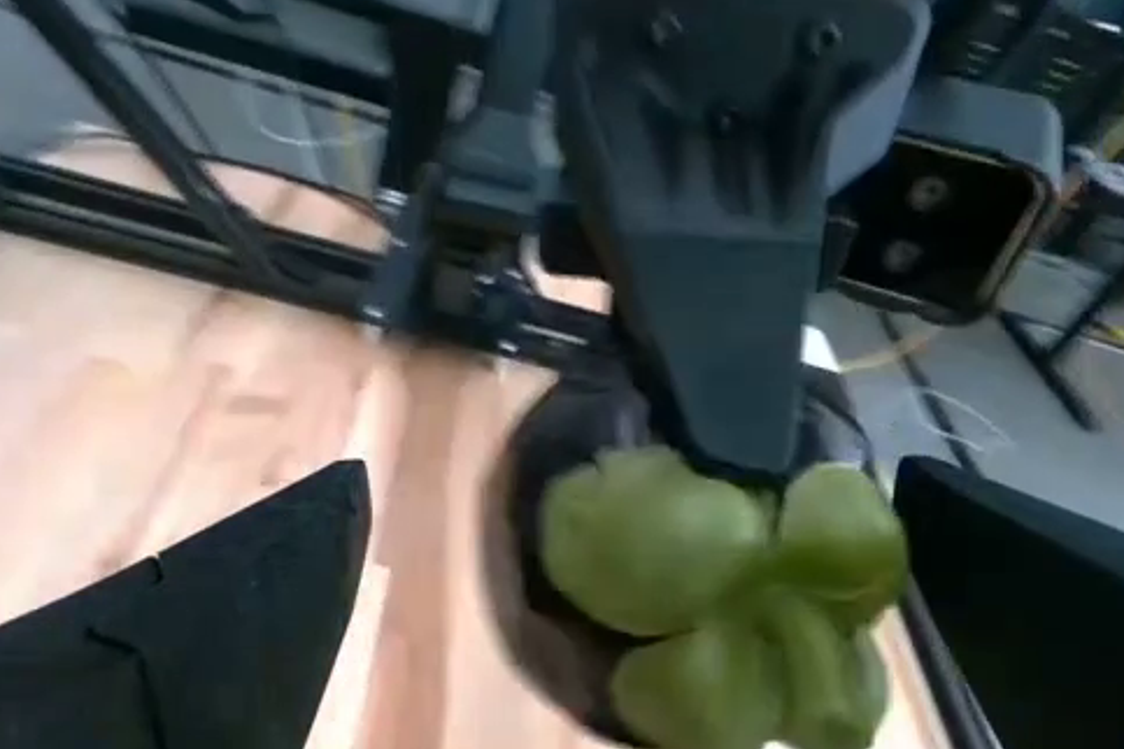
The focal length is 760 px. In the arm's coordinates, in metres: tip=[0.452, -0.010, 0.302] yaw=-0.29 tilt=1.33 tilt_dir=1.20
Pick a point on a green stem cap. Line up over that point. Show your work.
Green stem cap: at (720, 580)
Spot straight below the gripper: (646, 486)
Offset right in the image ≈ 0.011 m
Offset up in the image ≈ -0.012 m
Image right, in the arm's axes = (cos(yaw), sin(yaw)) = (cos(-0.29), sin(-0.29)) = (0.958, -0.286)
Image up, in the arm's axes = (-sin(yaw), cos(yaw)) = (0.286, 0.958)
Move = offset right * image right + offset up * image up = 0.011 * (0.958, -0.286) + (-0.012) * (0.286, 0.958) = (0.007, -0.015) m
Target = tip + move = (0.452, -0.010) + (0.007, -0.015) = (0.459, -0.025) m
Distance to move = sqrt(0.007^2 + (-0.015)^2) = 0.017 m
Already lined up (within 0.02 m)? 0.017 < 0.02, so yes
